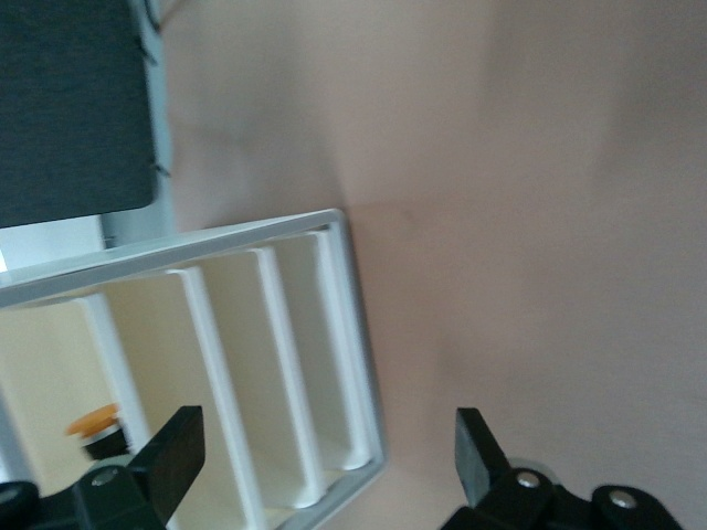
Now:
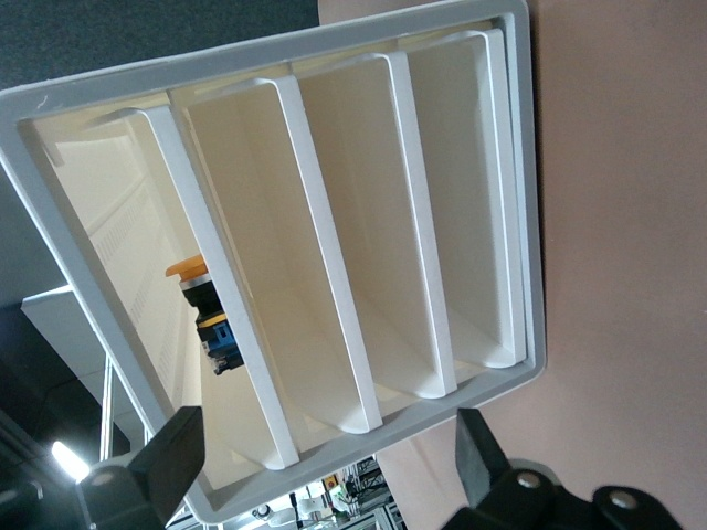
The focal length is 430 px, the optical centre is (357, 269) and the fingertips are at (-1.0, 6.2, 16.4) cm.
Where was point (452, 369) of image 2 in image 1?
[320, 477]
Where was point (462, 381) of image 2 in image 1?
[329, 486]
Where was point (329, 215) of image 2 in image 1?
[224, 363]
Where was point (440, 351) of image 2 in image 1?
[310, 463]
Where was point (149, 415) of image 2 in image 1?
out of view
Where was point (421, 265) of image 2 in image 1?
[289, 395]
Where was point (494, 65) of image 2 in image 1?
[326, 252]
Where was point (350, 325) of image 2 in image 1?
[241, 450]
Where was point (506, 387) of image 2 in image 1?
[363, 482]
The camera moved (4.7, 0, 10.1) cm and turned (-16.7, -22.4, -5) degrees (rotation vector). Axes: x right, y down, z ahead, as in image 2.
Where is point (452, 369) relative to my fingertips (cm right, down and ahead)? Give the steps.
Same point in image 1: (320, 477)
Lens distortion: small
Corrected for the turn = (320, 477) rotated by (16.7, 22.4, 5) degrees = (477, 345)
Disparity in x = 477 - 452 = 25 px
Pixels from centre = 477 - 357 = 120 px
Depth = (focal length * move right - pixels from centre * move ahead) / disparity = (430 * 4.7 - 120 * 10.1) / 25 = (2021 - 1212) / 25 = 809 / 25 = 32.4 cm
Right of the camera = (x - centre x) * depth / focal length = (452 - 357) * 32.4 / 430 = 7.2 cm
Down from the camera = (y - centre y) * depth / focal length = (369 - 269) * 32.4 / 430 = 7.5 cm
From the fingertips = (right, down, depth) - fingertips = (7.2, 7.5, 32.4) - (-1.0, 6.2, 16.4) = (8.2, 1.3, 16.0) cm
Between the fingers? no
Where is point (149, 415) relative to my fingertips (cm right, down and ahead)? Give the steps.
Same point in image 1: out of view, so can't triangulate
Depth ~ 25.2 cm
Right of the camera ~ -12.3 cm
Down from the camera ~ 8.7 cm
From the fingertips = (right, down, depth) - fingertips = (-12.3, 8.7, 25.2) - (-1.0, 6.2, 16.4) = (-11.3, 2.5, 8.8) cm
Between the fingers? no
